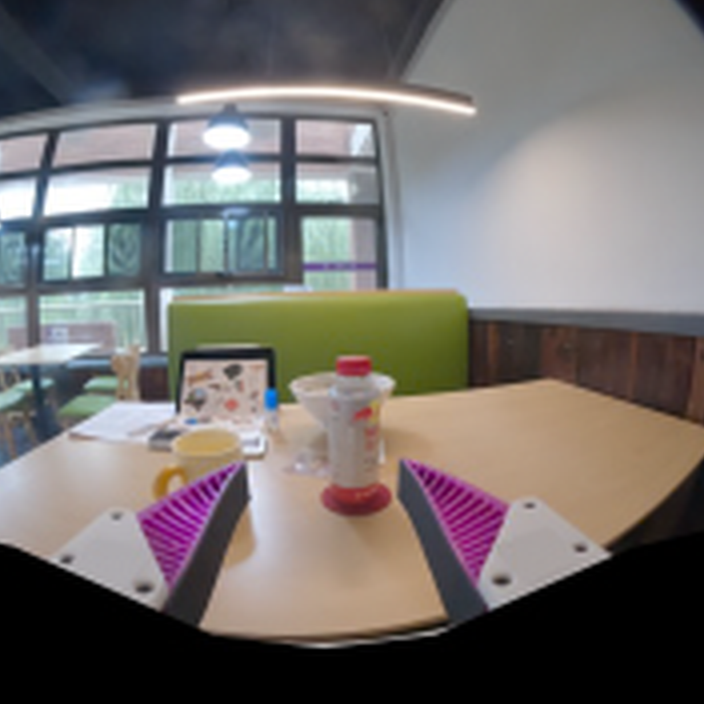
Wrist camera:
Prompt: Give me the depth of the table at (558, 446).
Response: 0.52 metres.

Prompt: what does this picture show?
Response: it shows a two-fingered gripper in front of a table with a bottle, a mug and a bowl in what looks like a cafe or break area.

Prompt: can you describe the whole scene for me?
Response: a gripper with purple ribbed fingers is reaching over a light tabletop toward a pale bottle with a red cap. a yellow mug, a white bowl, some papers and a laptop-like device covered in stickers are also on the table. behind them are a green bench seat, big windows and a white wall with dark wood panels below.

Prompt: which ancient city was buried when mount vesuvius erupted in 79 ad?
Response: pompeii was buried by that eruption.

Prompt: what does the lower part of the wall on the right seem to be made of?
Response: it looks like dark wood planks.

